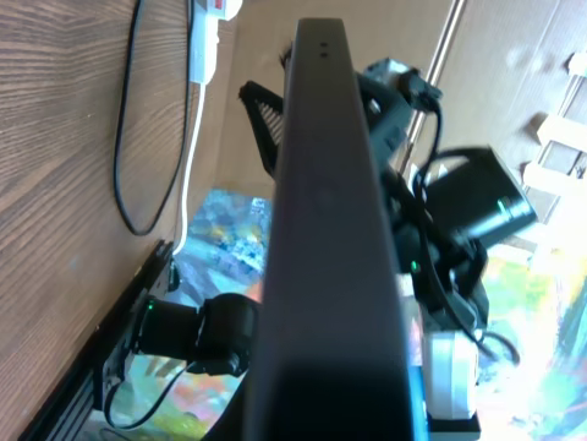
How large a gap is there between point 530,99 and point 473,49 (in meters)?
0.18

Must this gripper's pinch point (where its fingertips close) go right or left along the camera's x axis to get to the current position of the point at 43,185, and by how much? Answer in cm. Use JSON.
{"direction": "left", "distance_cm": 16.7}

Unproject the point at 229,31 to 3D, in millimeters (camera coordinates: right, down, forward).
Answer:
(-125, -366, 768)

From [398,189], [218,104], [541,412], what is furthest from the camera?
[541,412]

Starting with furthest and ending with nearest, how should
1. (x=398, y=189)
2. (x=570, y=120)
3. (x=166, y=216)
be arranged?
(x=570, y=120), (x=166, y=216), (x=398, y=189)

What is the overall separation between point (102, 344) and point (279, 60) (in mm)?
677

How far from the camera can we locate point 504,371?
1.23 m

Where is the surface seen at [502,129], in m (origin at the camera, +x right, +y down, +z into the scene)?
(0.480, -0.210, 0.913)

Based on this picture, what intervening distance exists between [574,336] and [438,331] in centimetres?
109.2

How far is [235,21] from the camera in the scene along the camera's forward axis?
0.80 m

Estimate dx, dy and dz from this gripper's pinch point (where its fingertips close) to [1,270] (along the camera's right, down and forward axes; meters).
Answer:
(-0.176, -0.004, 0.144)

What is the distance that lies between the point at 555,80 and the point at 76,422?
104.9 centimetres

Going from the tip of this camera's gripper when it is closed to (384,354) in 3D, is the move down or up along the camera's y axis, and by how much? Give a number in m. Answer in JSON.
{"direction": "up", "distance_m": 0.018}

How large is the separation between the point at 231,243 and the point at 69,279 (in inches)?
29.34

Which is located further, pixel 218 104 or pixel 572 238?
pixel 572 238

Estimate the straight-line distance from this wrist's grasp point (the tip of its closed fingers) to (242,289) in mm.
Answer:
1050

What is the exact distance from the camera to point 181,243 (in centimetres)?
67.6

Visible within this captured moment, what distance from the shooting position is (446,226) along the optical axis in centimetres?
30.9

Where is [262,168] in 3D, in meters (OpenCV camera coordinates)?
(-0.076, -0.127, 0.974)

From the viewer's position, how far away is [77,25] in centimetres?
26.4

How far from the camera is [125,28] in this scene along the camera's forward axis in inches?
13.12

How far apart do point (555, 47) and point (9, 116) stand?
99.9 centimetres

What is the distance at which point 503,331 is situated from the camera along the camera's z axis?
3.834 feet

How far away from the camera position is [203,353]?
16.66 inches

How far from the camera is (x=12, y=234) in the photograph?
243 millimetres

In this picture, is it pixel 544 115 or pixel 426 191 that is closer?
pixel 426 191

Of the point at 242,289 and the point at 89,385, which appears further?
the point at 242,289
